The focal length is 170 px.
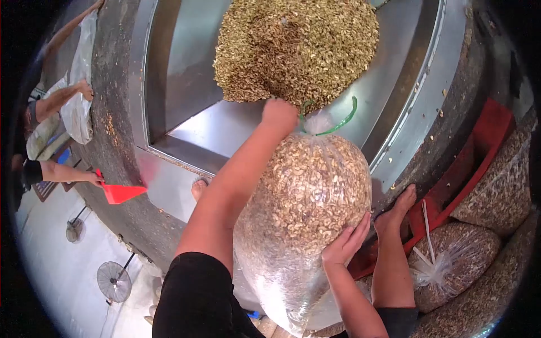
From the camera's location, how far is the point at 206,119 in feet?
2.574

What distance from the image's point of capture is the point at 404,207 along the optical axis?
497 mm

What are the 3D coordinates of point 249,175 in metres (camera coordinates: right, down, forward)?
(-0.053, 0.010, 0.314)

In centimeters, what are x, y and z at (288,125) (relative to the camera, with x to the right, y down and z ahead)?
(2.5, -10.6, 40.9)

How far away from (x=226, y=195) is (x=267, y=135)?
0.154 meters

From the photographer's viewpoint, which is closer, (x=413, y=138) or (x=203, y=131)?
(x=413, y=138)

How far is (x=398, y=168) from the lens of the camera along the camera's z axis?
0.475 meters

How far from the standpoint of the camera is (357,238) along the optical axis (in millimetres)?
360

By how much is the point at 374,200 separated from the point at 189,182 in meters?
0.746

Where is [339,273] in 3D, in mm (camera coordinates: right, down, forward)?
(135, 231, 319)

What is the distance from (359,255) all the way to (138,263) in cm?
295.5

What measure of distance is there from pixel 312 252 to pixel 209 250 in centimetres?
25.3

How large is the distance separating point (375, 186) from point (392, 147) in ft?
0.506

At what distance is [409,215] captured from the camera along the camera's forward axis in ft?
1.802

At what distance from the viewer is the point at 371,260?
0.663 metres

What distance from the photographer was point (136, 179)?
802 millimetres

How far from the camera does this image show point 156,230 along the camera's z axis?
3.678 feet

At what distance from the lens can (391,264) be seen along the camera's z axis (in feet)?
1.171

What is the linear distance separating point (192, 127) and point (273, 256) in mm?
693
